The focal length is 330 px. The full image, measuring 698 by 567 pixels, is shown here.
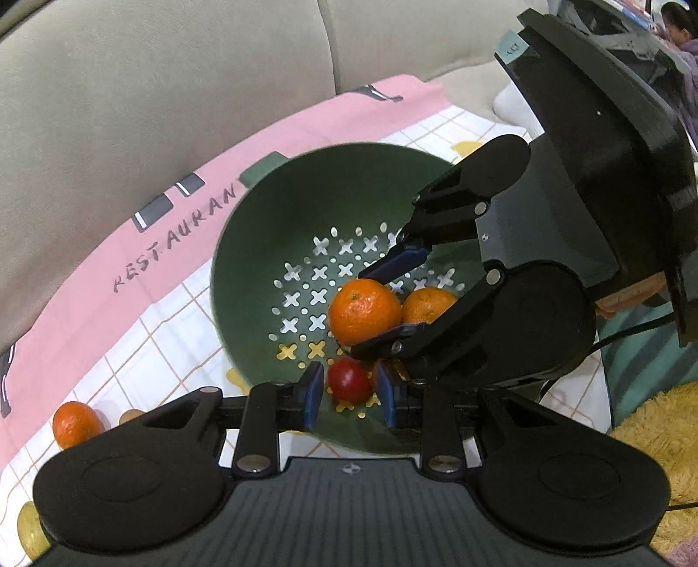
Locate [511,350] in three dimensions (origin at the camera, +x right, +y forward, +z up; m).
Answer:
(0.059, 0.108, -0.022)

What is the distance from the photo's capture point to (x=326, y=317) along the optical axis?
23.9 cm

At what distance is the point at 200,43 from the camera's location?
23.6cm

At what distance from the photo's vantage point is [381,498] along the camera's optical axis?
0.051 m

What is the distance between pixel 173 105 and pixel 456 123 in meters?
0.343

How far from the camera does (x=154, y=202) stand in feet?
0.940

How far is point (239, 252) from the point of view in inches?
7.23

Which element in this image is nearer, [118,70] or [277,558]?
[277,558]

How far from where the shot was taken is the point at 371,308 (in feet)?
0.628

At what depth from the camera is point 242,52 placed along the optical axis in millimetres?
271

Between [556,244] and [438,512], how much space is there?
101 millimetres

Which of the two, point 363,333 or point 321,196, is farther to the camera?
point 321,196

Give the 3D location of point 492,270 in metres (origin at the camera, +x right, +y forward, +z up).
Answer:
(0.060, 0.128, 0.008)

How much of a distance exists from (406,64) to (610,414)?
54.6 centimetres

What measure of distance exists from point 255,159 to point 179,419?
0.293m

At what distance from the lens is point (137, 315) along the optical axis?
22.8cm

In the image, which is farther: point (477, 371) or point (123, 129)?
point (123, 129)

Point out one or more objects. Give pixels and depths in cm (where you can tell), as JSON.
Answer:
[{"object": "white checked cloth", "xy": [144, 349], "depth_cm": 21.6}, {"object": "yellow fluffy rug", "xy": [655, 428]}, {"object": "beige sofa", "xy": [175, 87], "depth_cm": 24.6}, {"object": "small red fruit", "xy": [349, 380], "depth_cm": 18.6}]
